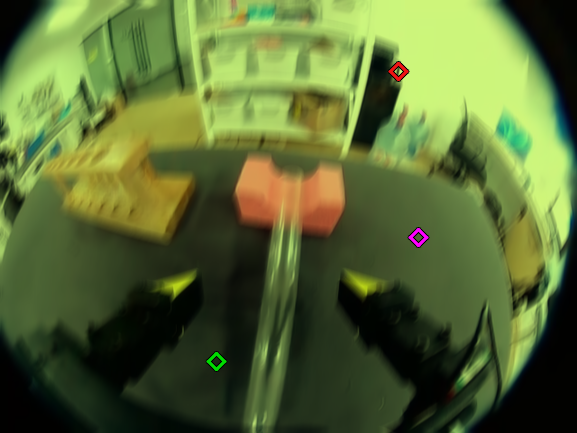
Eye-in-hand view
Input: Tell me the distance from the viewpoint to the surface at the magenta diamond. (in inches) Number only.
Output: 6.2
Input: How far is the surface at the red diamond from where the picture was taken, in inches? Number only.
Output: 41.8
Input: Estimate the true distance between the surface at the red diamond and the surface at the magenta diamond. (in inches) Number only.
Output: 70.4
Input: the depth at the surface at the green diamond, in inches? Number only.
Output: 3.7
